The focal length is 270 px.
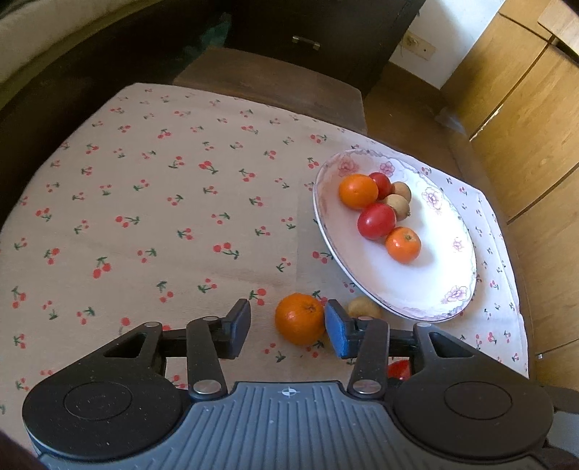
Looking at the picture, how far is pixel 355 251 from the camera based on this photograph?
8.98 inches

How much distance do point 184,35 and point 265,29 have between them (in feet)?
1.17

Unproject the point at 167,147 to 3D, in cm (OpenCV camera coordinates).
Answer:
(-11.9, -9.6, 23.3)

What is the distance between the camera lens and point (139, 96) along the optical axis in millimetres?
261

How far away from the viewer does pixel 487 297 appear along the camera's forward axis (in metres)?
0.26

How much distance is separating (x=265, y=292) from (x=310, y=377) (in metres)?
0.07

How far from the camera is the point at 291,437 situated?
0.04 m

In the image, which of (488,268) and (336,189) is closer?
(336,189)

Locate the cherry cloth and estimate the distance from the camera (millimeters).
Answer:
[144,217], 189 millimeters

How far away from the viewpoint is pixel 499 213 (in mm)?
700

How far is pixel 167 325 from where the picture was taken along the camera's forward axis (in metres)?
0.16

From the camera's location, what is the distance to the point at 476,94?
2.695ft

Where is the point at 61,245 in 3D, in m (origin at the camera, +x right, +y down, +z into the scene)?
(-0.171, 0.000, 0.151)

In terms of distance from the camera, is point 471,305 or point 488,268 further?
point 488,268

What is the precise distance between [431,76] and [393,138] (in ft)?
2.01

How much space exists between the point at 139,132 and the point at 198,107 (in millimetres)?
80

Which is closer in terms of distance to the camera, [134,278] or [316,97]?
[134,278]

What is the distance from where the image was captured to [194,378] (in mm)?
64
